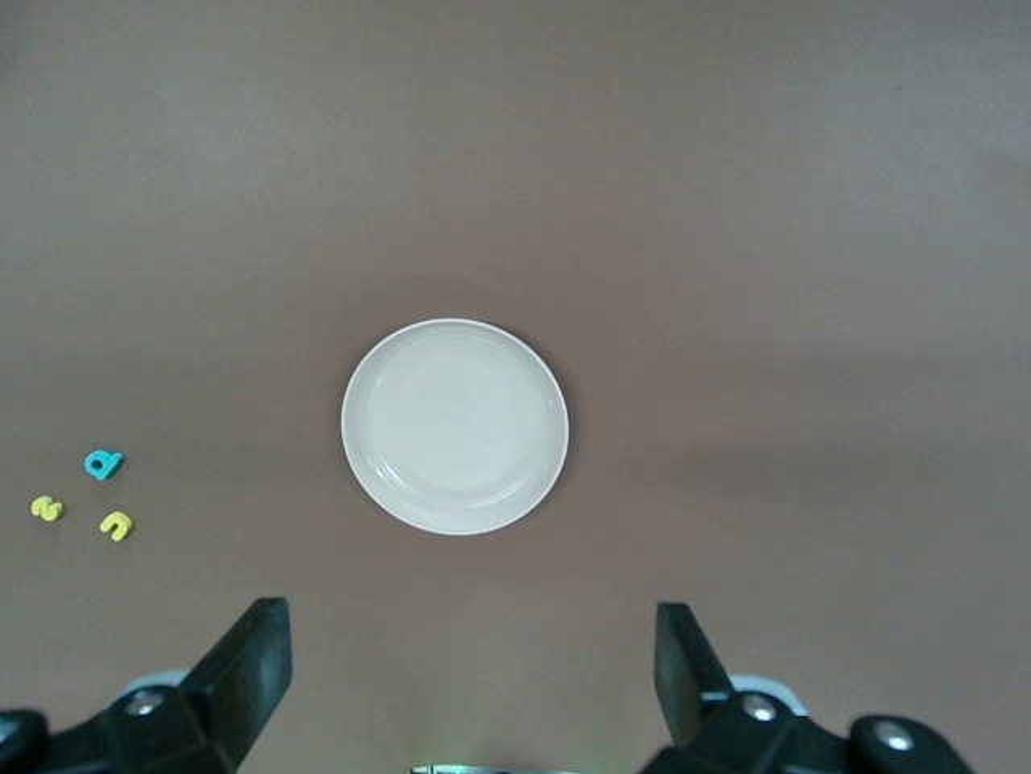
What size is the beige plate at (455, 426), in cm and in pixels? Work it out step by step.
Actual size ≈ 20.0 cm
Edge pixels: (340, 426), (569, 426)
Apparent size = 569 - 340 = 229 px
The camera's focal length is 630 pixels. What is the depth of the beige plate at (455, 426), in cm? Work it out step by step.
Depth = focal length × actual size / apparent size = 630 × 20.0 / 229 = 55.0 cm
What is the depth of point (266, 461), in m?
0.587
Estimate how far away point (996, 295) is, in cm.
51.5
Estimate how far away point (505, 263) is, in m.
0.528
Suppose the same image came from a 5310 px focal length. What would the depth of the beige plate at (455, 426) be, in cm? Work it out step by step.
Depth = focal length × actual size / apparent size = 5310 × 20.0 / 229 = 463.8 cm
